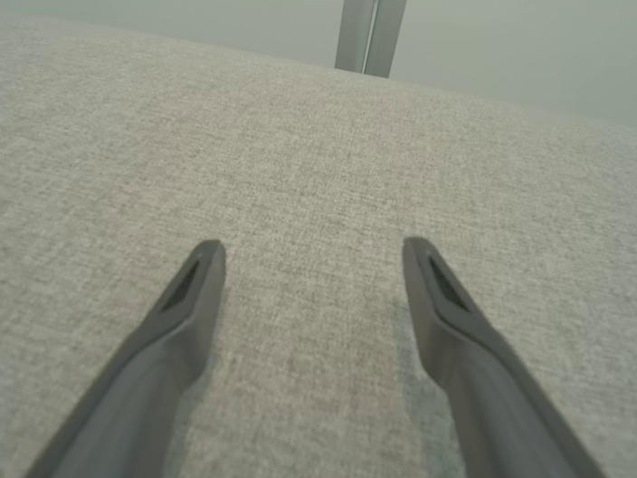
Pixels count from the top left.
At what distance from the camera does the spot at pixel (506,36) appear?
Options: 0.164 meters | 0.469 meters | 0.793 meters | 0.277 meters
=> 0.469 meters
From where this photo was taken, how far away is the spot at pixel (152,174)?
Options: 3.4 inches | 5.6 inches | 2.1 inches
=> 5.6 inches
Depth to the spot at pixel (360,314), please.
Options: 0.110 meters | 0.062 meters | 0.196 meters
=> 0.110 meters
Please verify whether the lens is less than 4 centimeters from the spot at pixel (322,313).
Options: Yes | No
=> No
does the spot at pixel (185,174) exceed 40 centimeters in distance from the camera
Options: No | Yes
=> No
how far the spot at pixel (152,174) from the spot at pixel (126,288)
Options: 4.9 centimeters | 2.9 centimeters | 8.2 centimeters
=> 4.9 centimeters
